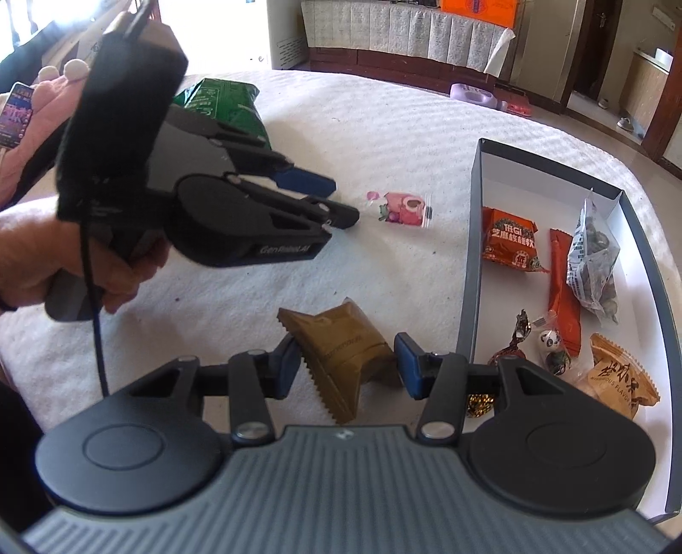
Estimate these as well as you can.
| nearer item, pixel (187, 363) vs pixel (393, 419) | pixel (187, 363) |
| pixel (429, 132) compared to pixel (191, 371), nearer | pixel (191, 371) |
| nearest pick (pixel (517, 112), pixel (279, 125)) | pixel (279, 125) |
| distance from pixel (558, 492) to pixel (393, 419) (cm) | 11.9 |
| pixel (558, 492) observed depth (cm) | 3.3 |
